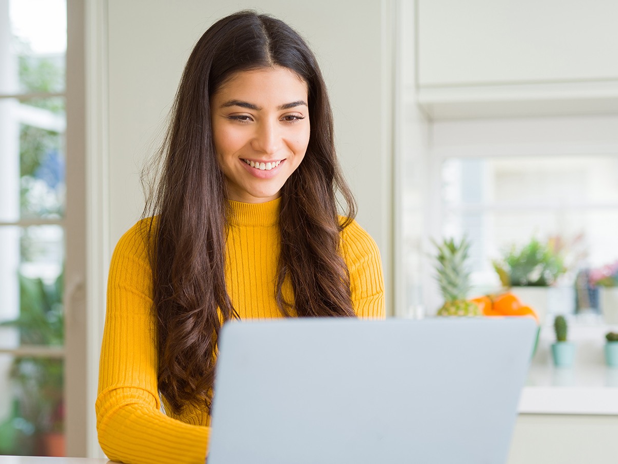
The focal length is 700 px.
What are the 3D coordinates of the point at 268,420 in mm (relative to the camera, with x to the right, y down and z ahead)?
(-32, 148, 546)

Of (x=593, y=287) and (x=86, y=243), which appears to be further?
(x=593, y=287)

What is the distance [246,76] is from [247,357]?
63 cm

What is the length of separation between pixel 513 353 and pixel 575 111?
1.79m

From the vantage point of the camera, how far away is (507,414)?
59 cm

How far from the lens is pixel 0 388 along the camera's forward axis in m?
2.40

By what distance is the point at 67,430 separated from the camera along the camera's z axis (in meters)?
1.92

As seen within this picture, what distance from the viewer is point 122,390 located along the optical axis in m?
0.89

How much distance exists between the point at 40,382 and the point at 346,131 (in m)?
1.59

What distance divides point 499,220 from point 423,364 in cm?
190

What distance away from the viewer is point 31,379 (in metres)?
2.54

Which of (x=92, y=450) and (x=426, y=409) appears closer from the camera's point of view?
(x=426, y=409)

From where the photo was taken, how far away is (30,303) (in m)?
2.84

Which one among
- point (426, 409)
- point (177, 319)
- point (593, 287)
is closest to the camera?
point (426, 409)

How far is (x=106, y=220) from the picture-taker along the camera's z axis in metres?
1.81

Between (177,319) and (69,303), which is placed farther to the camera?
(69,303)

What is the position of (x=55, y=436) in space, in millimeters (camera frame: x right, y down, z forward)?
(-911, 736, 2465)

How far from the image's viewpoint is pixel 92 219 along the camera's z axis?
5.92 feet

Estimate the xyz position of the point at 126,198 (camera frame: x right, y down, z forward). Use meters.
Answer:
(-0.48, -0.09, 1.81)

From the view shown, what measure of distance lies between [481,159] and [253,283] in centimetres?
139

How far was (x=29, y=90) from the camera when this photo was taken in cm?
323

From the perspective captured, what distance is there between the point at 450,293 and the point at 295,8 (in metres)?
0.89

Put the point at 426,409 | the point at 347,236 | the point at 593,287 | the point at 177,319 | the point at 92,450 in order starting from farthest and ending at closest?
the point at 593,287, the point at 92,450, the point at 347,236, the point at 177,319, the point at 426,409
